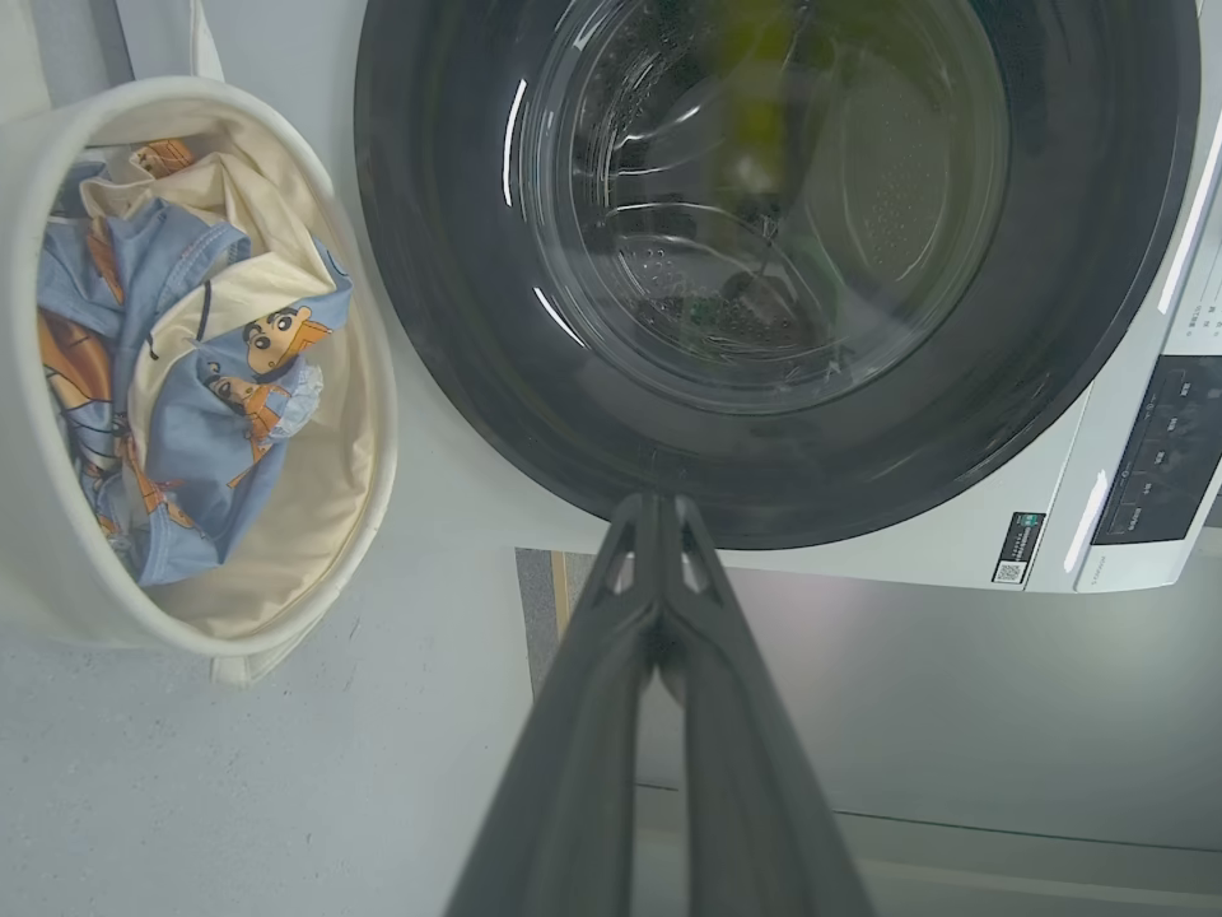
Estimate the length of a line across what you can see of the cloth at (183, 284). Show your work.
Physical size: about 21.4 cm
Edges: (140, 150), (257, 515)
Size in pixels = sqrt((257 - 140)^2 + (515 - 150)^2) = 383 px
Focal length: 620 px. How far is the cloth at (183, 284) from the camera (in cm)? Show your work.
Depth = focal length * physical size / size in pixels = 620 * 21.4 / 383 = 34.6 cm
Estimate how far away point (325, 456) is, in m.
0.471
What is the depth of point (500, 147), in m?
0.403
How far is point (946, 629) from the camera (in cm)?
151.0
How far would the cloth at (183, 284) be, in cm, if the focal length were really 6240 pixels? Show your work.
Depth = focal length * physical size / size in pixels = 6240 * 21.4 / 383 = 348.7 cm
